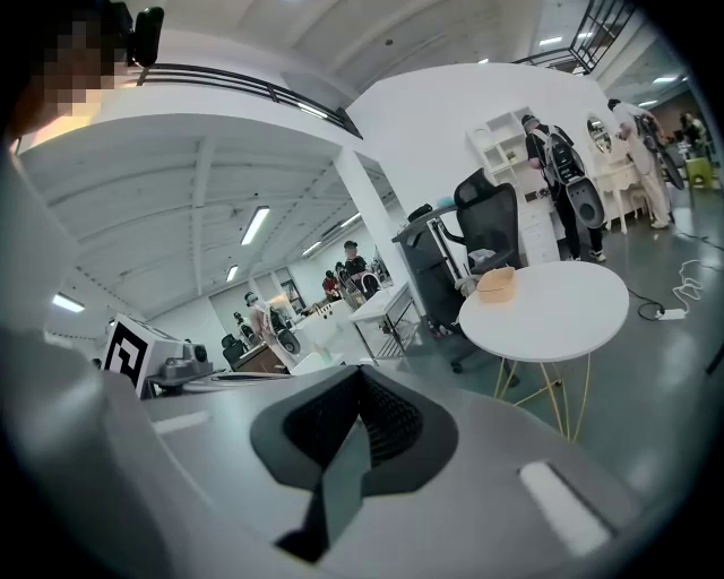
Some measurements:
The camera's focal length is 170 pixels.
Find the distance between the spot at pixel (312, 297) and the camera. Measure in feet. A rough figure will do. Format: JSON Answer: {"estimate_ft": 18}
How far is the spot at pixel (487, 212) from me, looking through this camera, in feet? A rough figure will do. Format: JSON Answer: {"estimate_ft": 3}
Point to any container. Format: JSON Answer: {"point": [497, 283]}
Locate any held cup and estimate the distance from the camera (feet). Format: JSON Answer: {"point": null, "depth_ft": null}
